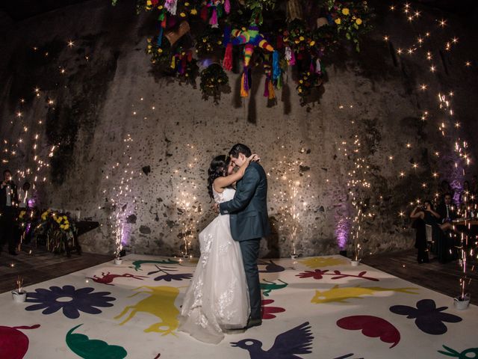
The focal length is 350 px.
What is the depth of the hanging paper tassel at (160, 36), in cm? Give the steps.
Opposite edges: (161, 26), (158, 46)
Actual size ≈ 31.9 cm
Size in the image = sqrt((161 - 158)^2 + (46 - 26)^2) = 20 px
Depth = focal length * actual size / size in the image = 350 * 31.9 / 20 = 558.2 cm
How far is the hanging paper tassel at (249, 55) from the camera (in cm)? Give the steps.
Opposite edges: (249, 43), (246, 66)
Actual size ≈ 33.4 cm
Size in the image = sqrt((249 - 246)^2 + (66 - 43)^2) = 23 px
Depth = focal length * actual size / size in the image = 350 * 33.4 / 23 = 508.3 cm
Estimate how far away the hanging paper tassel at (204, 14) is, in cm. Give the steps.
Opposite edges: (205, 6), (203, 21)
Actual size ≈ 21.3 cm
Size in the image = sqrt((205 - 203)^2 + (21 - 6)^2) = 15 px
Depth = focal length * actual size / size in the image = 350 * 21.3 / 15 = 497.0 cm
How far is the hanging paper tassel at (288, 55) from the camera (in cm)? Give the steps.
Opposite edges: (287, 46), (288, 64)
Actual size ≈ 27.8 cm
Size in the image = sqrt((288 - 287)^2 + (64 - 46)^2) = 18 px
Depth = focal length * actual size / size in the image = 350 * 27.8 / 18 = 540.6 cm
